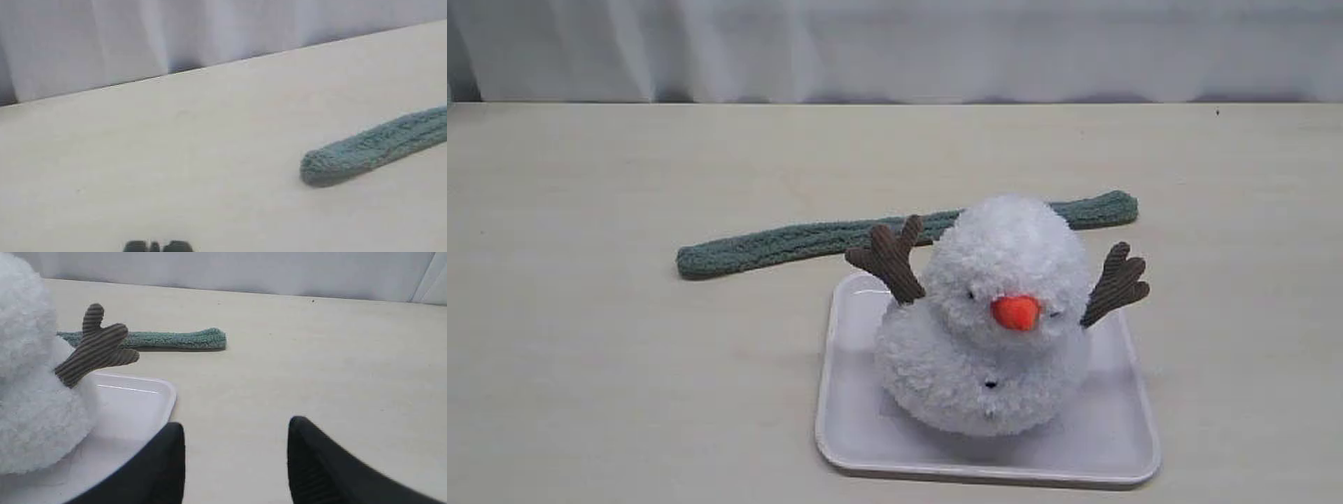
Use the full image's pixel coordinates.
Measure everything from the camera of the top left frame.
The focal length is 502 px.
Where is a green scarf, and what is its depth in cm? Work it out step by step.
Location: (392, 143)
Endpoints: (392, 120), (405, 157)
Size in pixels = √((405 - 392)² + (157 - 120)²) = 39 px
True size ≈ 3.7 cm
Depth = focal length × true size / size in pixels = 502 × 3.7 / 39 = 47.6 cm
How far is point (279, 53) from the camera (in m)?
0.671
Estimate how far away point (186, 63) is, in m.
0.674
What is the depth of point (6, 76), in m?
0.671
